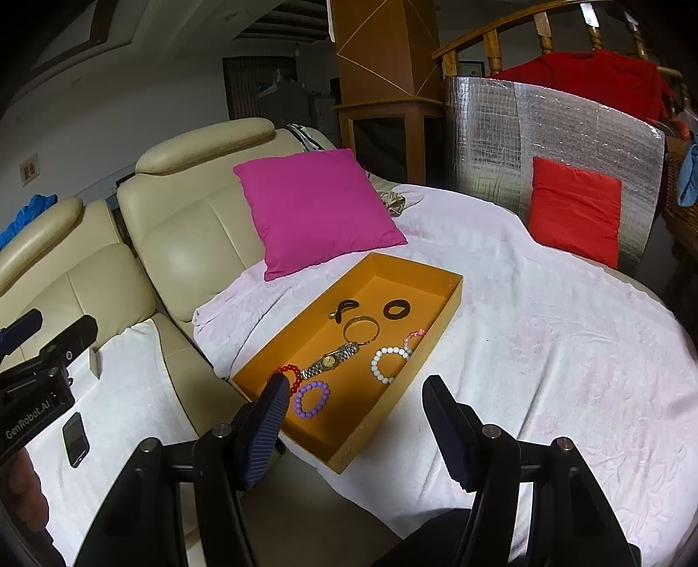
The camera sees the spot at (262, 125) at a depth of 78.1cm.
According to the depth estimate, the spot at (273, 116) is 344.4cm from the camera.
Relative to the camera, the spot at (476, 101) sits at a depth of 81.4cm.
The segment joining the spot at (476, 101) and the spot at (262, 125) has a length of 89.3cm.
